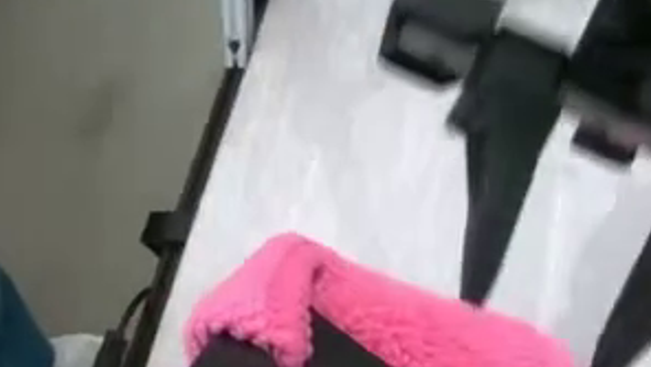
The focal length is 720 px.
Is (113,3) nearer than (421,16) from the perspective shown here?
No

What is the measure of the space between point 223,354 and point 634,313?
0.20m

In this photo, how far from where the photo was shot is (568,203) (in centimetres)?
47.8

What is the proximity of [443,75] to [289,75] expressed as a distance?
0.33 metres

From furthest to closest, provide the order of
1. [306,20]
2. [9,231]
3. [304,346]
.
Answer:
[9,231] → [306,20] → [304,346]

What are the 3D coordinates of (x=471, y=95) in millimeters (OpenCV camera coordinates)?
(46, -29, 245)

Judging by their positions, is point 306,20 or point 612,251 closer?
point 612,251

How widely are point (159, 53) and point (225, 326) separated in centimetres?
172.0

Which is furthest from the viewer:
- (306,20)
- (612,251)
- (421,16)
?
(306,20)

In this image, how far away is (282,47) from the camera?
59.8 centimetres

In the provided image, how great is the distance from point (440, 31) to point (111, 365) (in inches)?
13.20

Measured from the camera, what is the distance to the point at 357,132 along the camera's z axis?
54.0cm

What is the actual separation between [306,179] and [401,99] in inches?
3.62

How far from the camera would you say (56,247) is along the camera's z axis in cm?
149.8

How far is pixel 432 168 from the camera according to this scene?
20.14 inches

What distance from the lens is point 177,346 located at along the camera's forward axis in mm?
488

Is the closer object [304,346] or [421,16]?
[304,346]

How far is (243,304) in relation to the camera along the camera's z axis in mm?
93

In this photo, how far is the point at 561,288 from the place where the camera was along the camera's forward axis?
454mm

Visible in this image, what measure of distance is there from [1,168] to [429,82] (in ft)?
5.37

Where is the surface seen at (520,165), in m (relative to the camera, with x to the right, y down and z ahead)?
(0.063, -0.006, 0.248)

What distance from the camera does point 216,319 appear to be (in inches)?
3.56

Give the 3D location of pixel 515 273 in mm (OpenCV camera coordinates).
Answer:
(115, 57, 464)
